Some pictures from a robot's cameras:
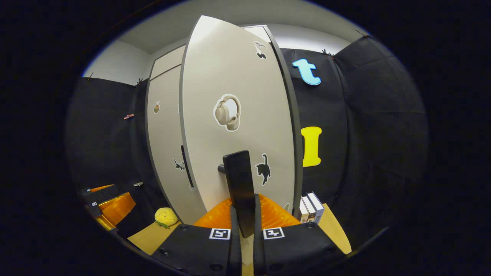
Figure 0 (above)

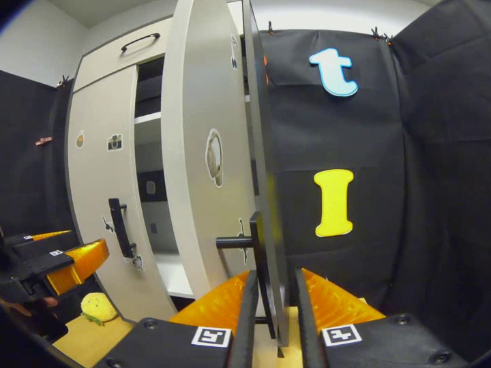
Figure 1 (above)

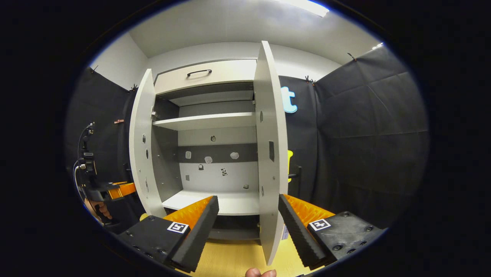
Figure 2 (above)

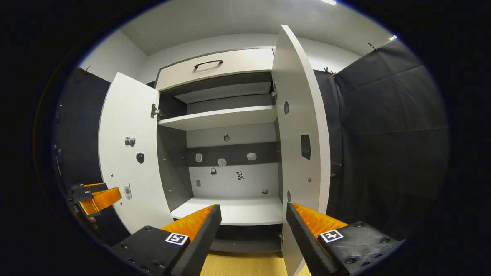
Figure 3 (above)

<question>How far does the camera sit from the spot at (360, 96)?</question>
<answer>The camera is 0.649 m from the spot at (360, 96).</answer>
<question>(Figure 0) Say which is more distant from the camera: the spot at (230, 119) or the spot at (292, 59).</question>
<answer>the spot at (292, 59)</answer>
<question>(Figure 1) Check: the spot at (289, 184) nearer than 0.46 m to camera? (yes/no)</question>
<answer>no</answer>
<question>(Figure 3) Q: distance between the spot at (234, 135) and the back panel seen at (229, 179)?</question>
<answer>approx 0.280 m</answer>
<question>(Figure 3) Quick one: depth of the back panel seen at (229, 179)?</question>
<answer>The camera is 0.705 m from the back panel seen at (229, 179).</answer>
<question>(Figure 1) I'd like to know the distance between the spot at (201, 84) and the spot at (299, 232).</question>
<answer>Close to 0.800 m.</answer>
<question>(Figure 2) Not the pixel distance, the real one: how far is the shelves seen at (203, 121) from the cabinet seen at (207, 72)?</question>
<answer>Just about 0.247 m.</answer>
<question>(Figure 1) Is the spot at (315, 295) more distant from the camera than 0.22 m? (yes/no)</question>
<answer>no</answer>
